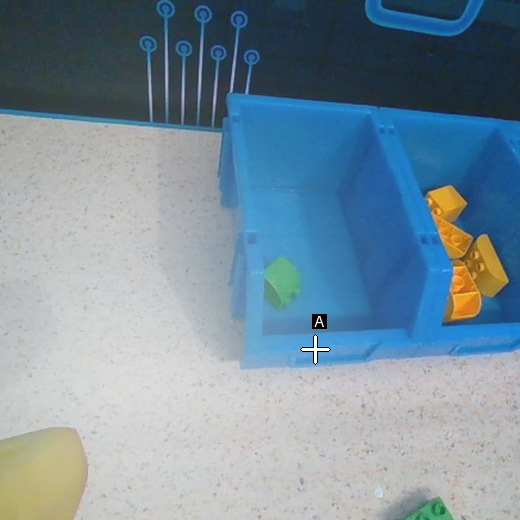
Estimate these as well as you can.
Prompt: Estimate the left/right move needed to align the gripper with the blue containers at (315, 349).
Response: 0.4 centimeters right.

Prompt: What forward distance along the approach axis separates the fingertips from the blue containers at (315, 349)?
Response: Approximately 24.0 centimeters.

